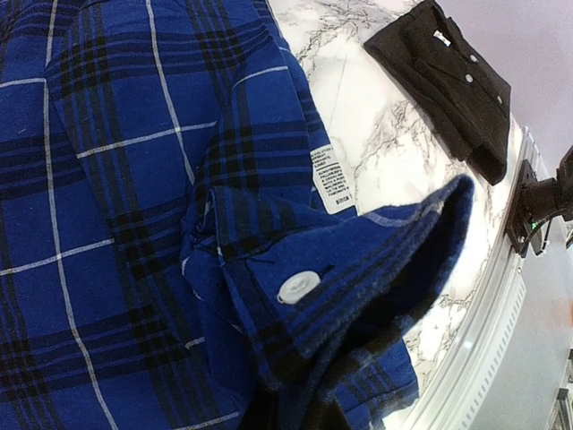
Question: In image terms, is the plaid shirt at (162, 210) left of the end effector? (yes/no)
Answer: yes

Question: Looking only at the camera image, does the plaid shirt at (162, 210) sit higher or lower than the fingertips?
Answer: The plaid shirt at (162, 210) is higher in the camera image.

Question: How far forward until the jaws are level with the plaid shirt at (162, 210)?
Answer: Around 10.1 cm forward.

